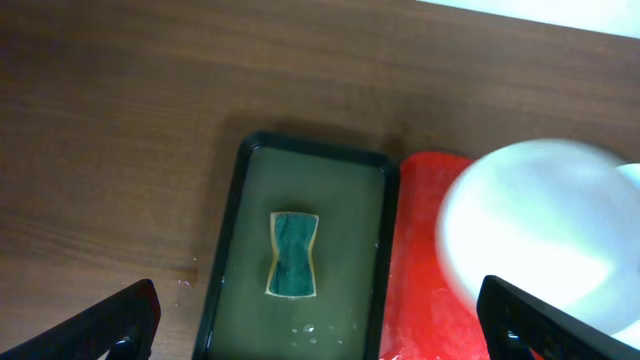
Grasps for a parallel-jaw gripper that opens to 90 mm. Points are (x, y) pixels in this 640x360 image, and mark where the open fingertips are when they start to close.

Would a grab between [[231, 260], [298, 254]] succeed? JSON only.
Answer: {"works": false, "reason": "finger_hits_object"}

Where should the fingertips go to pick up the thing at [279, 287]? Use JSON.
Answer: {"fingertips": [[263, 252], [320, 255]]}

